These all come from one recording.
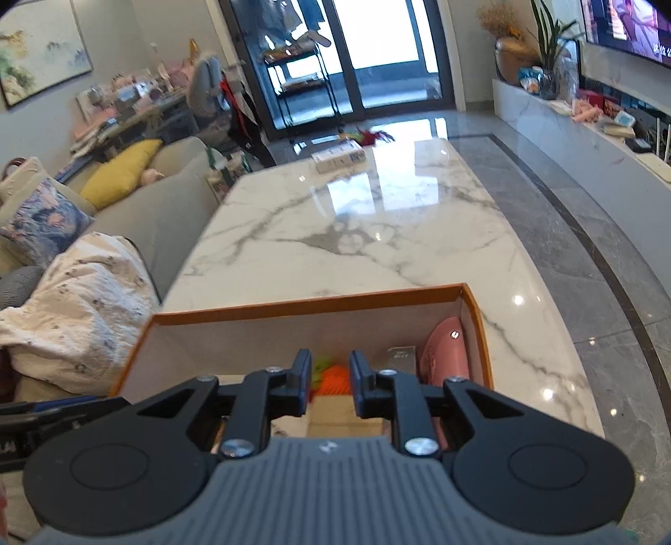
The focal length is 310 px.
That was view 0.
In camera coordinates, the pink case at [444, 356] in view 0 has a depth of 0.228m.
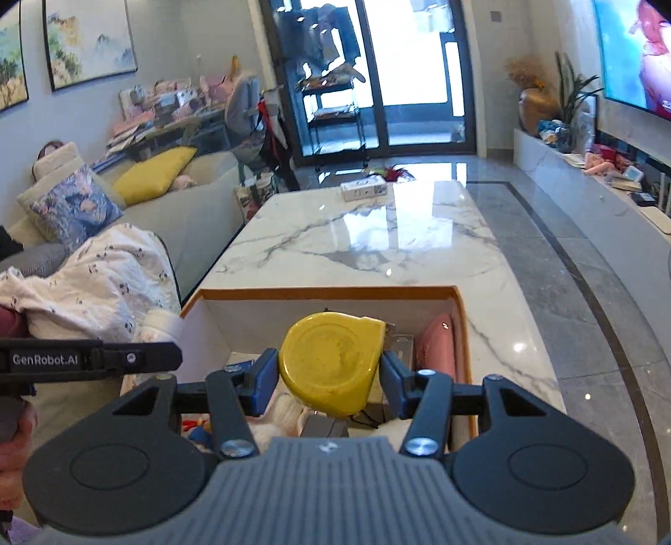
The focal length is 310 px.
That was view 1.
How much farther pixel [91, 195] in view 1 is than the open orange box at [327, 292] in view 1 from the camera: 0.723m.
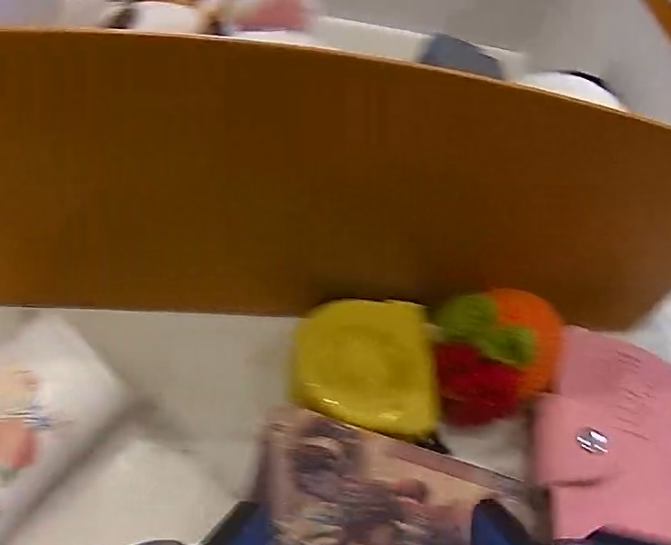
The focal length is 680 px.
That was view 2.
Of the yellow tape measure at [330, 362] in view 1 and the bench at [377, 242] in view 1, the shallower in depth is the yellow tape measure.
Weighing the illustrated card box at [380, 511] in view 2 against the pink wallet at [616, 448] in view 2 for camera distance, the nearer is the illustrated card box.
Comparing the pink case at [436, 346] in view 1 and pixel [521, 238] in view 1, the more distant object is pixel [521, 238] in view 1.
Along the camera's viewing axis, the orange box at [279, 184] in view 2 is 0.204m out.
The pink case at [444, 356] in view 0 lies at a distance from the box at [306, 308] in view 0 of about 0.116m.
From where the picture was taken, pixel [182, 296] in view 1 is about 1.077m away.
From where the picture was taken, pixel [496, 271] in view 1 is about 0.483m away.
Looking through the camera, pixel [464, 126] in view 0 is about 1.891m away.
